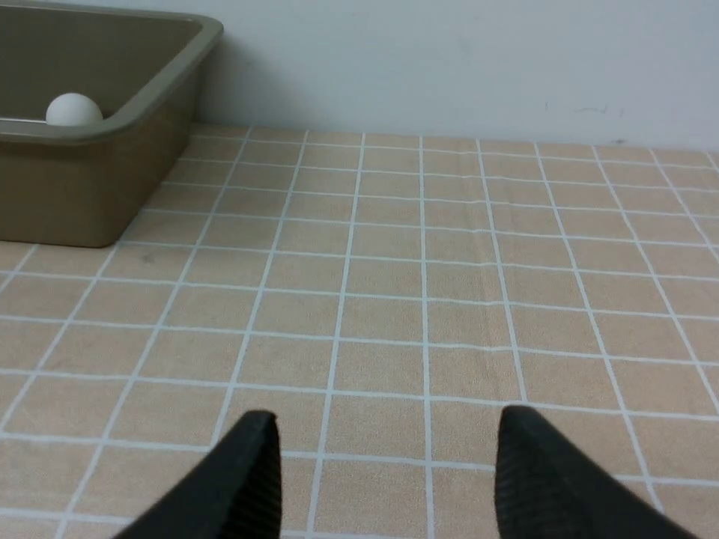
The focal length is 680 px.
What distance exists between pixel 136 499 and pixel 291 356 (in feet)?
0.343

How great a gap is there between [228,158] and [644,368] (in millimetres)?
340

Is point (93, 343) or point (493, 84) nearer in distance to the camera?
point (93, 343)

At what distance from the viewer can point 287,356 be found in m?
0.353

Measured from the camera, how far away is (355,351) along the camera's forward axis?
358mm

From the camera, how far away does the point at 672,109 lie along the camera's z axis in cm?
56.1

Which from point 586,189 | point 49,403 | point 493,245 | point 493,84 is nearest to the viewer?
point 49,403

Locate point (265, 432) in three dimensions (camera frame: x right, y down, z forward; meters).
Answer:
(-0.014, 0.025, 0.104)

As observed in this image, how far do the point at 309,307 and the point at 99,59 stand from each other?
11.63 inches

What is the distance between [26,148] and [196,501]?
1.087 feet

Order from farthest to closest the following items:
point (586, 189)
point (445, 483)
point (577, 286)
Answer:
point (586, 189), point (577, 286), point (445, 483)

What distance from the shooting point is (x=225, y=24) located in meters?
0.543

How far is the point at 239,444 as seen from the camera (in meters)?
0.100

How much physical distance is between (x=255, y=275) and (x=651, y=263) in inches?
9.96

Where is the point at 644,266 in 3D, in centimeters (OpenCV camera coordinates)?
(18.2, -0.2, 43.4)

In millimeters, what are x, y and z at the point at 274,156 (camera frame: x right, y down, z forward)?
(-67, -89, 541)

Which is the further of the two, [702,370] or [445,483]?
[702,370]

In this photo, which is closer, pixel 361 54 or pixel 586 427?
pixel 586 427

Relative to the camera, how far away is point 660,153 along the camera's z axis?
1.878 ft

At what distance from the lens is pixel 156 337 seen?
0.360m

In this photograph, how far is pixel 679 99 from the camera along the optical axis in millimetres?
555

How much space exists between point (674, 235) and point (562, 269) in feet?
0.330

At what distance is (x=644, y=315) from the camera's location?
39.3cm
